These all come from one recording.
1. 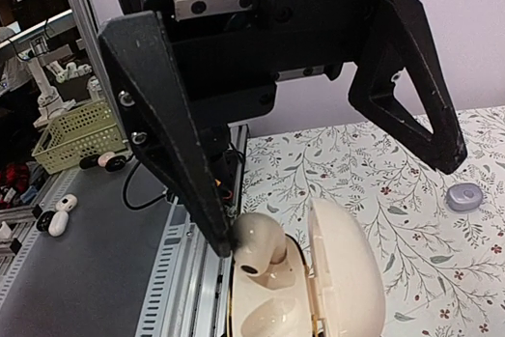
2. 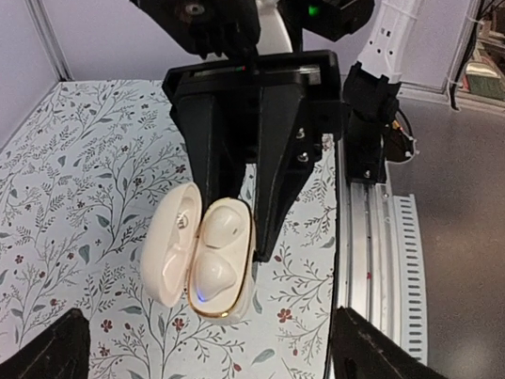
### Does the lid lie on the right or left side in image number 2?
left

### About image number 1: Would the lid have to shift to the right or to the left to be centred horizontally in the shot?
left

